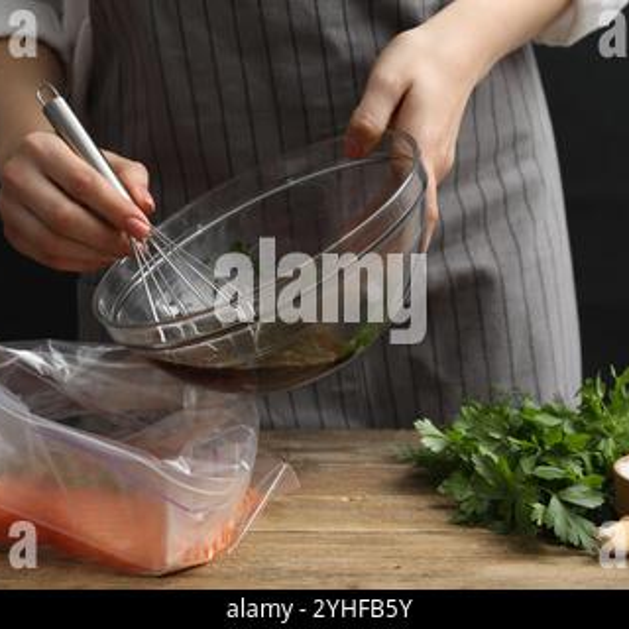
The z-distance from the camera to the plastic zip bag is 4.5 feet.
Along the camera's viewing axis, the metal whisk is 4.8 feet out.
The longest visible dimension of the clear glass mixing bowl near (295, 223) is 0.7 feet.
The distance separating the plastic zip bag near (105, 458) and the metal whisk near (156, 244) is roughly 0.5 feet.
